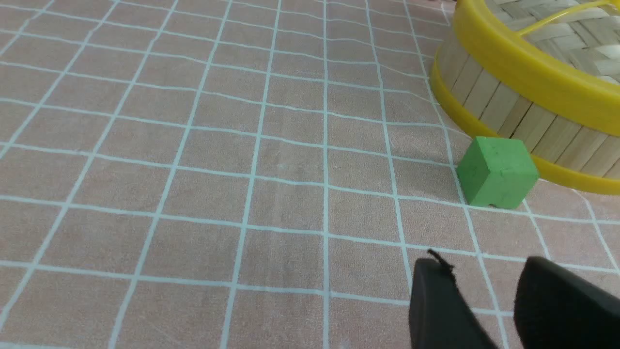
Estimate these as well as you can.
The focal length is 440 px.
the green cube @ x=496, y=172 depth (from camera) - 27.7 centimeters
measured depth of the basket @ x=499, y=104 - 32.1 centimeters
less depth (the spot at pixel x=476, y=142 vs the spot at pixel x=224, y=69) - the spot at pixel x=476, y=142
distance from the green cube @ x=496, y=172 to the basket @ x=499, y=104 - 7.0 centimeters
